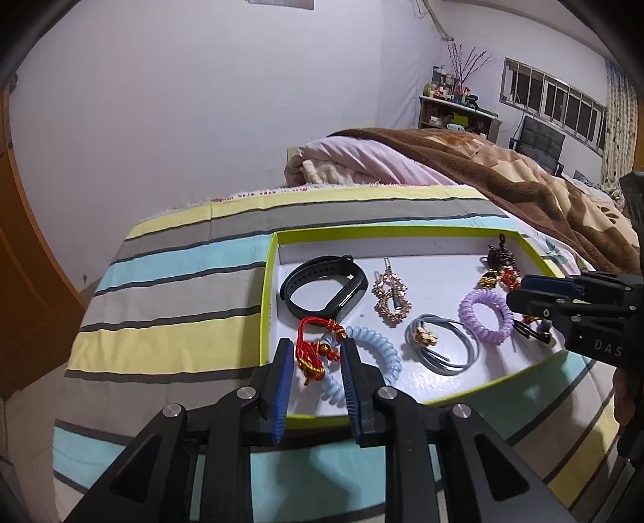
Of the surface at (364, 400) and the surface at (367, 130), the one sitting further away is the surface at (367, 130).
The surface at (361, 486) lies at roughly 3.9 in from the camera.
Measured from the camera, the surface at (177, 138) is 31.9 in away.
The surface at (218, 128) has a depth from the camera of 36.0 in.
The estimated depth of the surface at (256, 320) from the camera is 7.1 in.
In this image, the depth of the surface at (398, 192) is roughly 13.3 in.
